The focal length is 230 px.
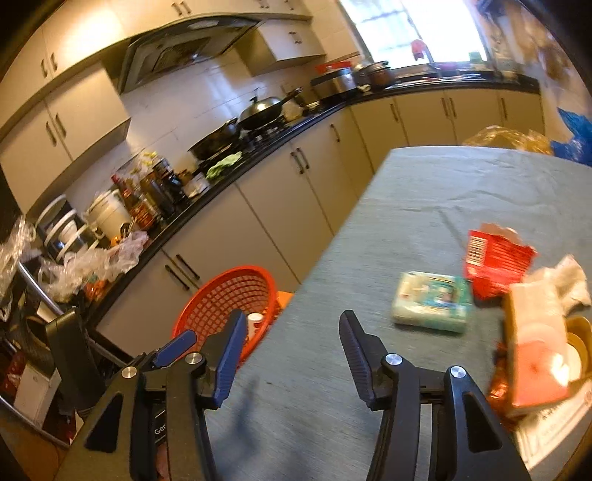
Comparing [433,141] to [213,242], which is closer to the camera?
[213,242]

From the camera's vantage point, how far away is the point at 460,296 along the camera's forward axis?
0.165 meters

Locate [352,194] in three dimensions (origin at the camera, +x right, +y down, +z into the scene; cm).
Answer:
(42.0, -42.4, 150.2)

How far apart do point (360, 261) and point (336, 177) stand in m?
1.190

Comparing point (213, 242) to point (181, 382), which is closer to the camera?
point (181, 382)

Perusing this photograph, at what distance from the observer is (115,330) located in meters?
0.582

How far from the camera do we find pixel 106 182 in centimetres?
85.8

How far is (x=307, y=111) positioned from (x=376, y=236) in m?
1.627

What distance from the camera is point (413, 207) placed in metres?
0.310

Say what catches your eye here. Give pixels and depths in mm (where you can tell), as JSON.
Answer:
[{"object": "orange carton", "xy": [537, 352]}, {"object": "pale green packet", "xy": [431, 305], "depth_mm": 173}, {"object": "torn red box", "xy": [496, 259]}]

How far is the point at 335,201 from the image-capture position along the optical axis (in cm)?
137.1

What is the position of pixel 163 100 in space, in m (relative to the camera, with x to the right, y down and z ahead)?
(-0.776, -0.941, 0.969)

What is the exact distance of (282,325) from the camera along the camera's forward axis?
260mm

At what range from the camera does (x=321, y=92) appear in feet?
4.548

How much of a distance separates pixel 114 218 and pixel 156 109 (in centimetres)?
74.6

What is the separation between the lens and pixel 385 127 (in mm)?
1335

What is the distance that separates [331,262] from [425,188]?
0.216m

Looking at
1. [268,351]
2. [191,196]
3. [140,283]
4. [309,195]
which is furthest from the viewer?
[309,195]
